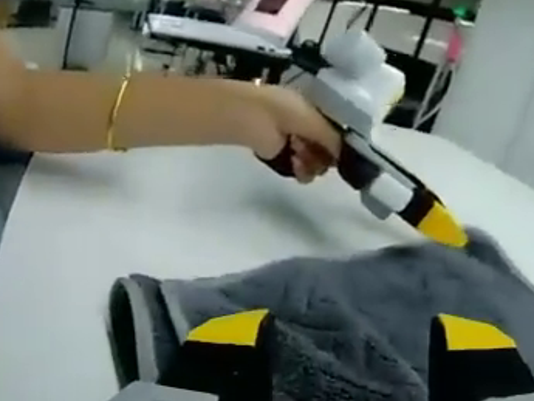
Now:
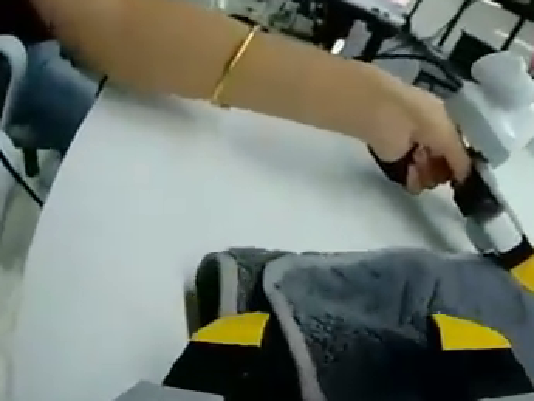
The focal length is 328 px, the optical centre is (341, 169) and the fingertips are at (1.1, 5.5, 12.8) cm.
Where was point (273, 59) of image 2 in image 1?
[146, 98]
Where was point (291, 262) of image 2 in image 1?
[184, 286]
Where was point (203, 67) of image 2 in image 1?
[93, 123]
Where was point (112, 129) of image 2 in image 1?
[38, 203]
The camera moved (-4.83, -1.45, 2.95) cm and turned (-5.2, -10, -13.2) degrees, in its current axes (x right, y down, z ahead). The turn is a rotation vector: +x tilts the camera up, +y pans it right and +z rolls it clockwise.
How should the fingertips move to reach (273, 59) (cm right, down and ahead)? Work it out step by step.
In image 1: (146, 98)
Lens distortion: too large to triangulate
Depth ≈ 20.4 cm
Right of the camera ≈ -4.5 cm
Down from the camera ≈ -7.2 cm
From the fingertips = (right, down, depth) − fingertips = (-4.5, -7.2, 20.4) − (1.1, 5.5, 12.8) = (-5.6, -12.7, 7.6) cm
If I closed now, would that point be between the fingertips? no
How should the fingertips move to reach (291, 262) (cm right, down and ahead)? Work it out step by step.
In image 1: (184, 286)
Lens distortion: too large to triangulate
Depth ≈ 14.1 cm
Right of the camera ≈ -2.2 cm
Down from the camera ≈ 4.2 cm
From the fingertips = (right, down, depth) − fingertips = (-2.2, 4.2, 14.1) − (1.1, 5.5, 12.8) = (-3.3, -1.3, 1.3) cm
If I closed now, would that point be between the fingertips? maybe
